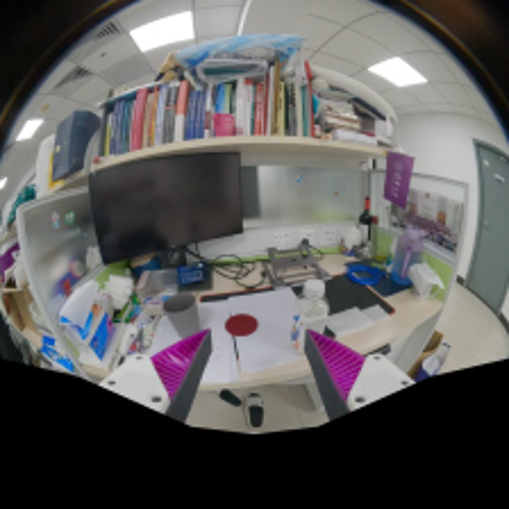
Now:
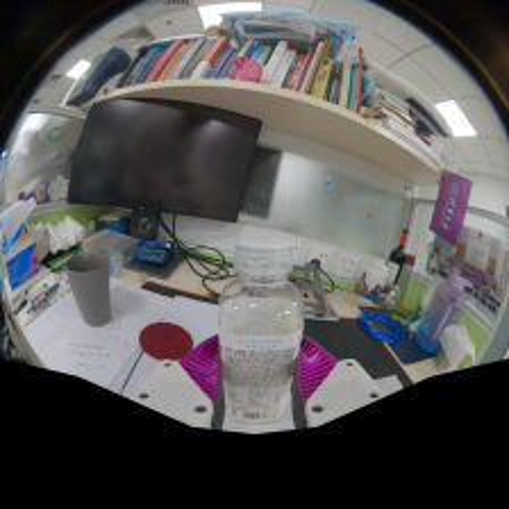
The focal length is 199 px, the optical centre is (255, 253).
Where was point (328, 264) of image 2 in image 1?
[314, 240]
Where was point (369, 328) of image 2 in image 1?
[354, 278]
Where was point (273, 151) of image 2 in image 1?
[250, 167]
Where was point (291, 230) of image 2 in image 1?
[281, 223]
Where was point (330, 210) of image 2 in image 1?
[305, 199]
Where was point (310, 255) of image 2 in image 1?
[299, 237]
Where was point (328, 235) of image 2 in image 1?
[308, 218]
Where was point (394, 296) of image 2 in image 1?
[369, 250]
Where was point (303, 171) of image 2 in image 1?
[277, 176]
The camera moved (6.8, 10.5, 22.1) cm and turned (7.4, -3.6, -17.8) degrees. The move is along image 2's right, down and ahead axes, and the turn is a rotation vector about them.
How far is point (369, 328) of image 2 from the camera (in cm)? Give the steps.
In image 1: (354, 278)
Lens distortion: too large to triangulate
Depth by eye ≈ 41.1 cm
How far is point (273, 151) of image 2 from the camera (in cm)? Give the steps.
In image 1: (250, 167)
Lens distortion: too large to triangulate
Depth by eye ≈ 59.5 cm
